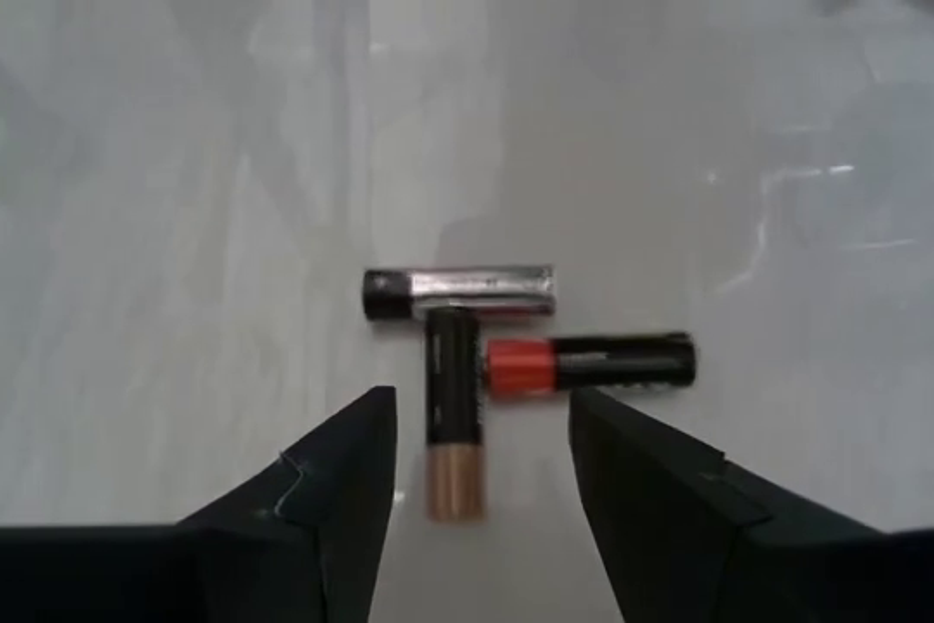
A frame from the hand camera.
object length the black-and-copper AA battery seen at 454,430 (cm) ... 4.7
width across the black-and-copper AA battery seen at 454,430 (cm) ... 1.2
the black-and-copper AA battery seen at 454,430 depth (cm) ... 12.3
